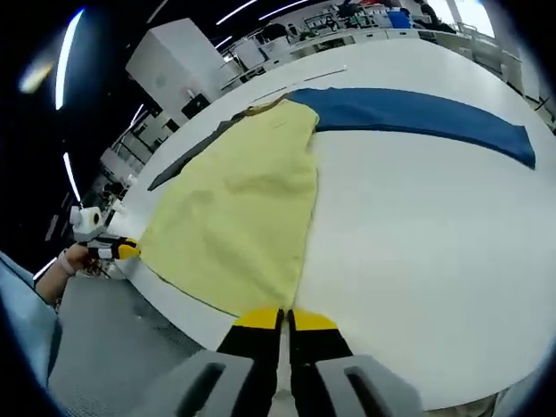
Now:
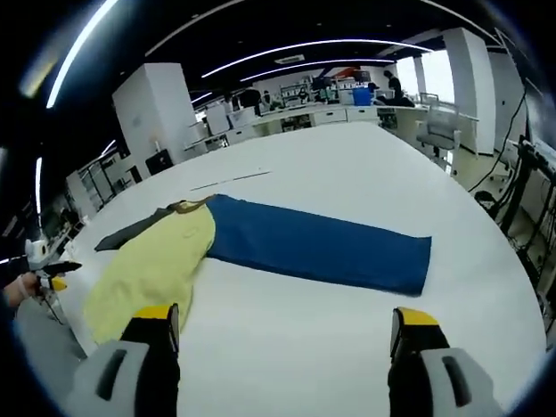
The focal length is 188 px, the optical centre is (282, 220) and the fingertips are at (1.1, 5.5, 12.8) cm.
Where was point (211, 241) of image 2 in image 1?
[317, 118]
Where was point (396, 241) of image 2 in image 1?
[499, 121]
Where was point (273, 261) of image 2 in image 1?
[406, 122]
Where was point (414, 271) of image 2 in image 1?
[523, 146]
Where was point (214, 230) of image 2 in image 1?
[313, 111]
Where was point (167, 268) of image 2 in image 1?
[263, 155]
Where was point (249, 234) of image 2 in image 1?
[364, 107]
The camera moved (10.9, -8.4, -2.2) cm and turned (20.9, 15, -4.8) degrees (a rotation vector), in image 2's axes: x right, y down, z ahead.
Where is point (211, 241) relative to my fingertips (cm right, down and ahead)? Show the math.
Same point in image 1: (317, 118)
Lens distortion: too large to triangulate
Estimated depth ≈ 29.7 cm
Right of the camera ≈ -11.9 cm
Down from the camera ≈ 3.5 cm
From the fingertips = (right, down, depth) − fingertips = (-11.9, 3.5, 29.7) − (1.1, 5.5, 12.8) = (-13.0, -2.0, 16.9) cm
Between the fingers? no
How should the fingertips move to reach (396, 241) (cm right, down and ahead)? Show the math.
Same point in image 1: (499, 121)
Lens distortion: too large to triangulate
Estimated depth ≈ 20.9 cm
Right of the camera ≈ 14.5 cm
Down from the camera ≈ 2.7 cm
From the fingertips = (right, down, depth) − fingertips = (14.5, 2.7, 20.9) − (1.1, 5.5, 12.8) = (13.4, -2.8, 8.1) cm
Between the fingers? no
